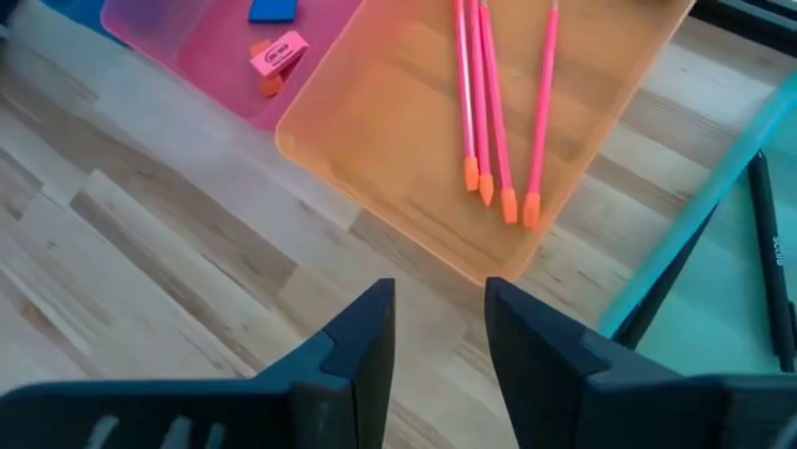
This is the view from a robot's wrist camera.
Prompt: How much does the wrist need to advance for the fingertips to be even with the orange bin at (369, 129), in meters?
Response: About 0.246m along the axis.

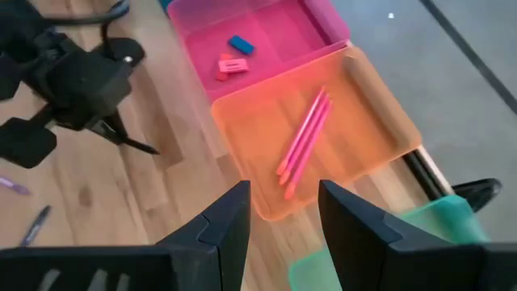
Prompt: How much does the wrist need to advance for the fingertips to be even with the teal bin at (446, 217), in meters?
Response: About 0.225m along the axis.

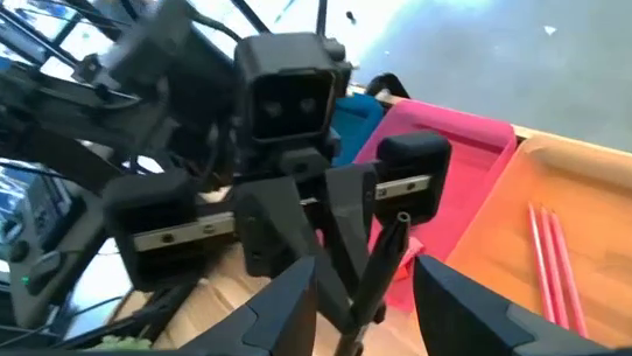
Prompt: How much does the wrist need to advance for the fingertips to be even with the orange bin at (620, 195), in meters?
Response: About 0.287m along the axis.

